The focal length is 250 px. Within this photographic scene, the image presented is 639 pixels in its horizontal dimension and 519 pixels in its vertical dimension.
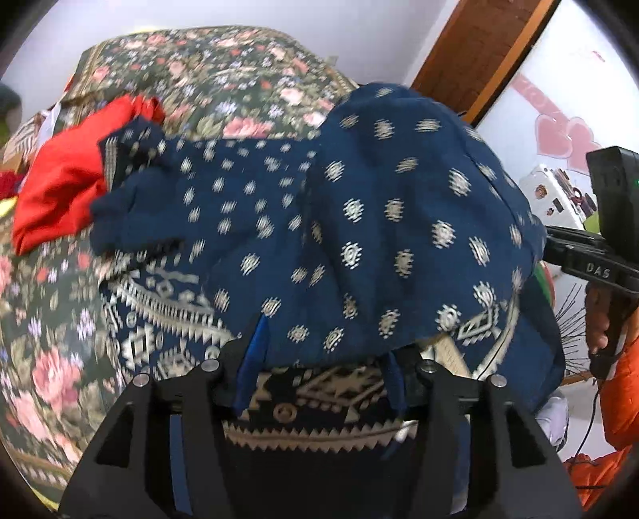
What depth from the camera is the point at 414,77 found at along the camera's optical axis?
5.299 ft

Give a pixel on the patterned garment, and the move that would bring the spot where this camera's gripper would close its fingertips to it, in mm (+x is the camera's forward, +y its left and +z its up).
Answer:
[359, 223], offset (-18, -18, 51)

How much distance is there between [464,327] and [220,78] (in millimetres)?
471

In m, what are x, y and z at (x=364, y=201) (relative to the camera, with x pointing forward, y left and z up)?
(0.114, -0.021, 0.027)

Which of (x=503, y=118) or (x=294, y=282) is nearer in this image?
(x=294, y=282)

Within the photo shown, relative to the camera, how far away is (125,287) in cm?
16.4

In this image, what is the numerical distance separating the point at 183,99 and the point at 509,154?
1276 mm

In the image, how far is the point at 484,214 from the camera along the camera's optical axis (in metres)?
0.09

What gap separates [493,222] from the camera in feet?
0.28

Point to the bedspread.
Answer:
[224, 72]

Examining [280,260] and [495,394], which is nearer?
[495,394]

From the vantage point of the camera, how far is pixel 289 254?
155mm

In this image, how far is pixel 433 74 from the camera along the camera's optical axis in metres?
1.45

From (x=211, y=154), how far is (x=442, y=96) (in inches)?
81.27

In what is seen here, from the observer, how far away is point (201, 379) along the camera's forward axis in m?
0.07

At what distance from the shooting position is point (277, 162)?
0.746 feet

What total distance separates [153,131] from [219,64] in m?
0.35

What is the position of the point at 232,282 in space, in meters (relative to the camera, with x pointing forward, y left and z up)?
(0.151, 0.057, -0.016)

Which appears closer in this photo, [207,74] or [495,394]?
[495,394]
